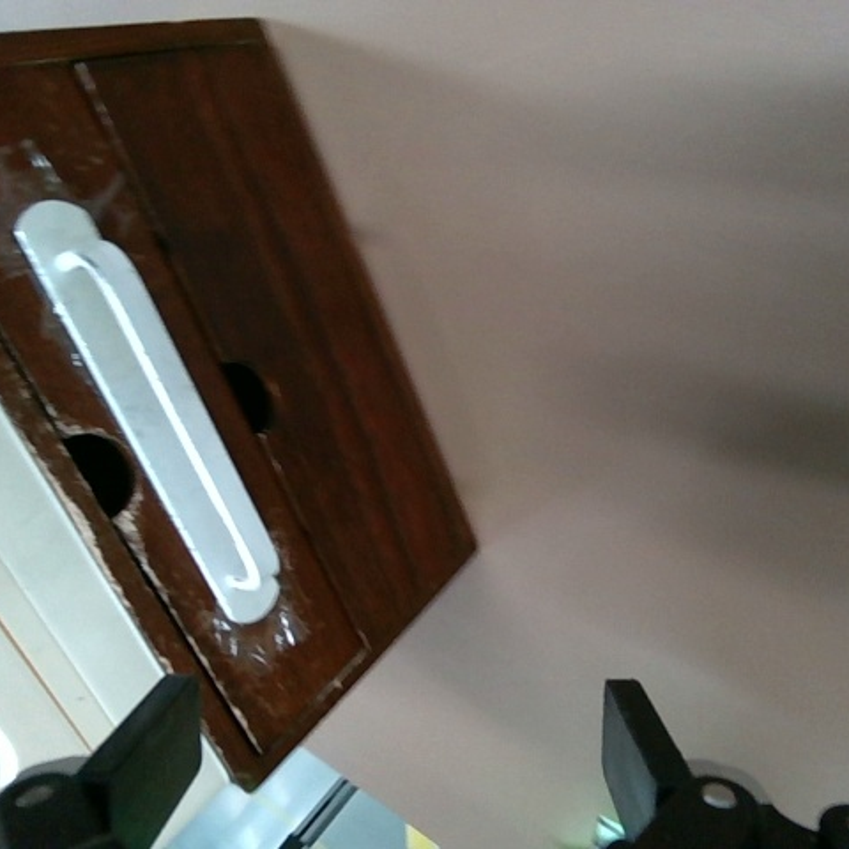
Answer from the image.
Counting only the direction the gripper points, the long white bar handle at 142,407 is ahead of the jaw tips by 14.4 centimetres.
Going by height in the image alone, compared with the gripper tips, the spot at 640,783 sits lower.
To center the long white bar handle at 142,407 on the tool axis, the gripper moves 12.0 centimetres left and 4.1 centimetres up.
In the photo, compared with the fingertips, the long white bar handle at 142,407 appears higher.
